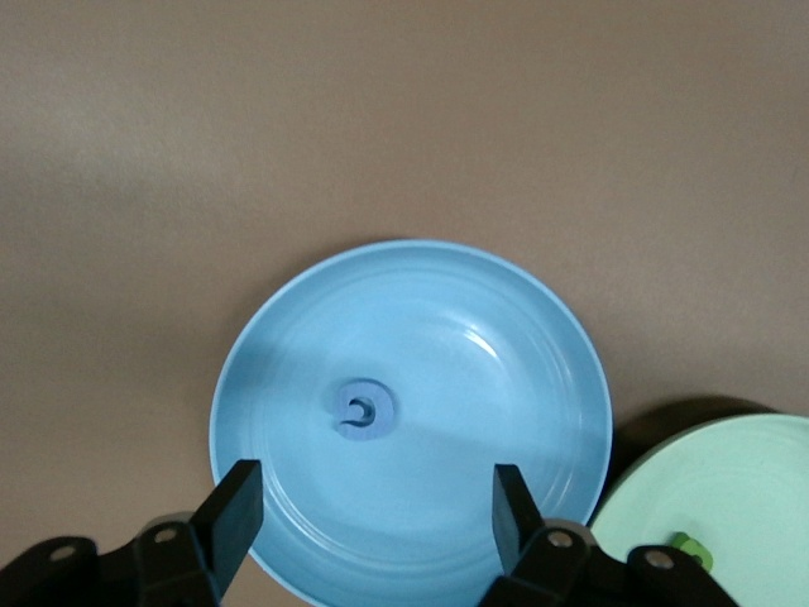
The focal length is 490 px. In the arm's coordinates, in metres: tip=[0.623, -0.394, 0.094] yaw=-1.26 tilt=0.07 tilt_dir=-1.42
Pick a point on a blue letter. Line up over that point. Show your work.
Blue letter: pixel (365, 409)
Spot straight below the gripper: (376, 415)
Error right in the picture ≈ -0.004 m
Error up in the picture ≈ 0.002 m
Picture right, in the arm's axes = (cos(yaw), sin(yaw)) = (cos(-1.26), sin(-1.26)) = (0.306, -0.952)
Picture up, in the arm's axes = (-sin(yaw), cos(yaw)) = (0.952, 0.306)
Move = error right * picture right + error up * picture up = -0.004 * (0.306, -0.952) + 0.002 * (0.952, 0.306) = (0.001, 0.004) m
New position = tip + move = (0.623, -0.394) + (0.001, 0.004) = (0.624, -0.390) m
Distance to move = sqrt(0.001^2 + 0.004^2) = 0.004 m
Lined up before moving (within 0.02 m)? 0.004 < 0.02, so yes
